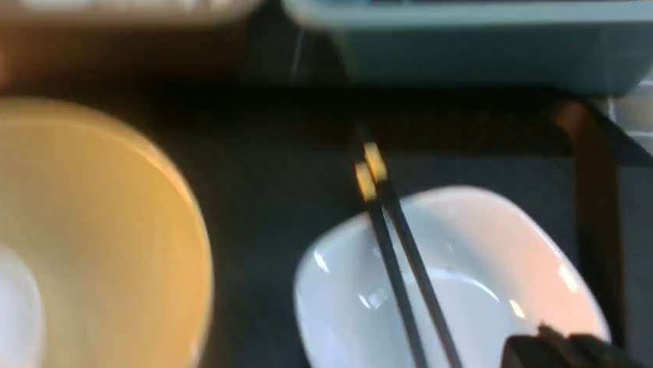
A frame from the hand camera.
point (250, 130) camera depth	17 inches
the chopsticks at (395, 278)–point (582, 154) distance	5 inches
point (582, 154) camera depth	16 inches
